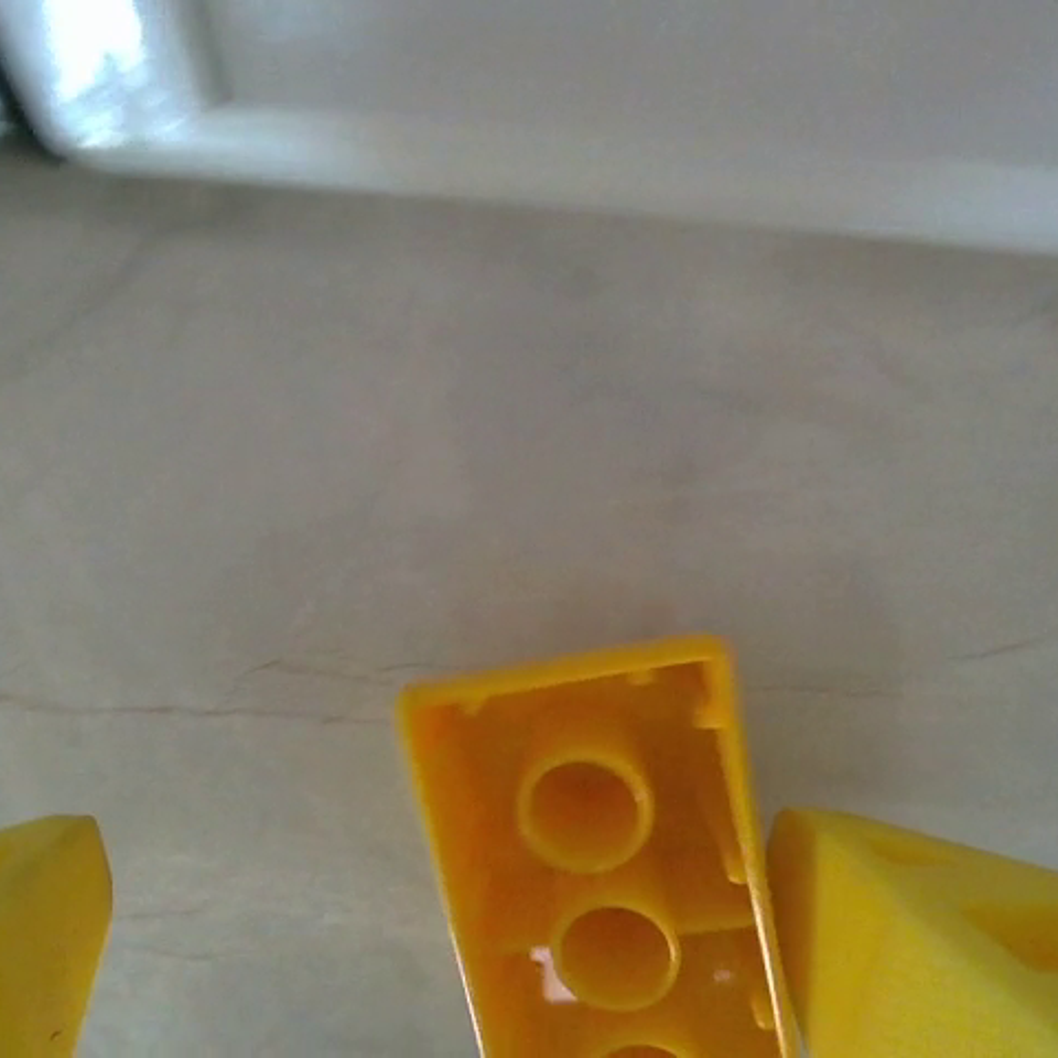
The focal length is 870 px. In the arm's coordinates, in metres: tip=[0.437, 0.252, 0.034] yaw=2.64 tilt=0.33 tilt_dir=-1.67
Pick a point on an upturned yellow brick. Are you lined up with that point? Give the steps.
Upturned yellow brick: at (596, 862)
Spot straight below the gripper: (433, 856)
Gap right in the image ≈ 0.017 m
Gap up in the image ≈ 0.002 m
Image right, in the arm's axes = (cos(yaw), sin(yaw)) = (cos(2.64), sin(2.64)) = (-0.877, 0.481)
Image up, in the arm's axes = (-sin(yaw), cos(yaw)) = (-0.481, -0.877)
Move = gap right × image right + gap up × image up = 0.017 × (-0.877, 0.481) + 0.002 × (-0.481, -0.877) = (-0.016, 0.006) m
Target = tip + move = (0.437, 0.252) + (-0.016, 0.006) = (0.421, 0.258) m
Distance to move = √((-0.016)² + 0.006²) = 0.017 m
Lined up (within 0.02 m)? 0.017 < 0.02, so yes
